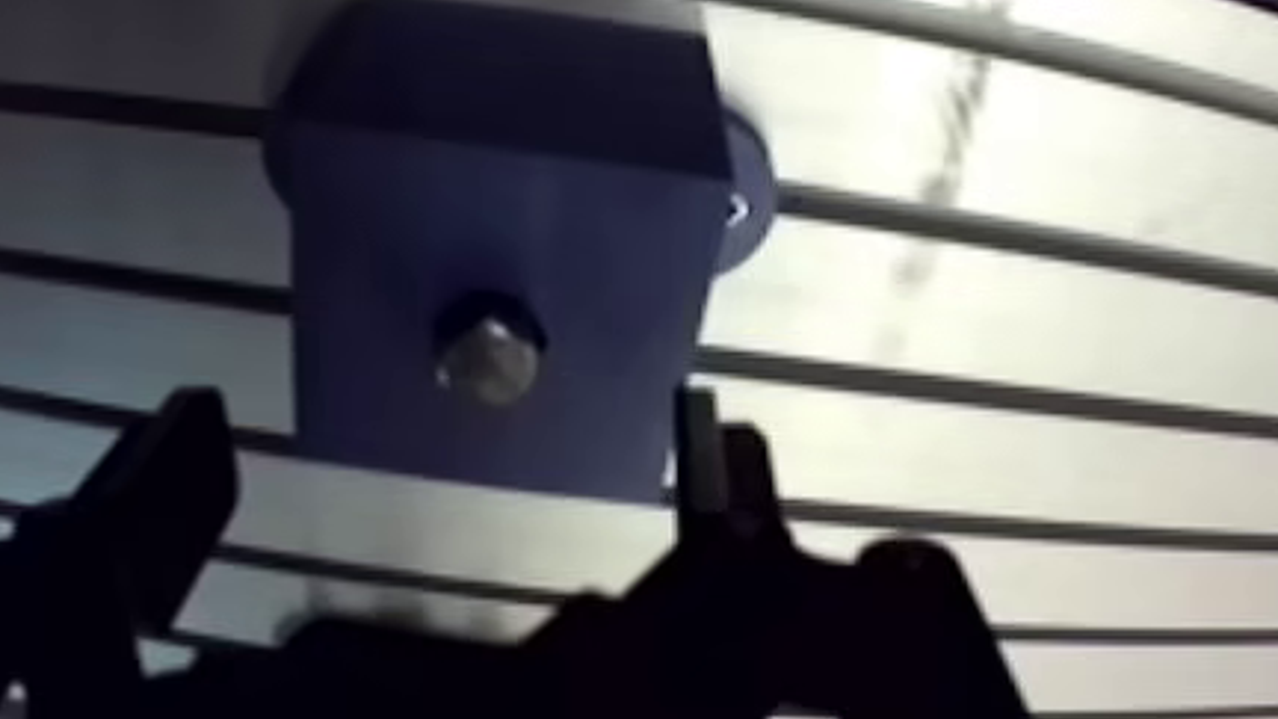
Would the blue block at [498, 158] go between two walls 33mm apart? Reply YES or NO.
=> NO
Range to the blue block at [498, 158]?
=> It's 18.5cm away.
